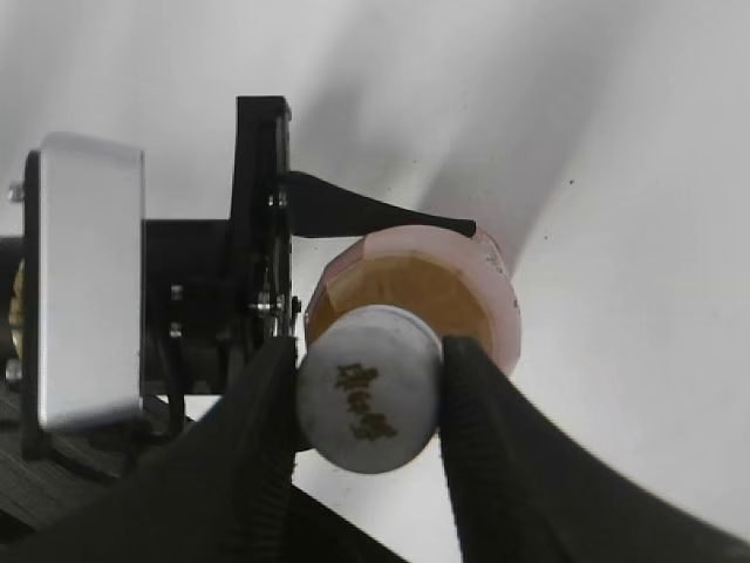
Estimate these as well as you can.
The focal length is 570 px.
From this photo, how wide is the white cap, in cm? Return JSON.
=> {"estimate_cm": 2.6}
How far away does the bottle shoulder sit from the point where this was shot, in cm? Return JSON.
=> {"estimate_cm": 14.8}
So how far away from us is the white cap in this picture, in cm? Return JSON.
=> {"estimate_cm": 10.5}
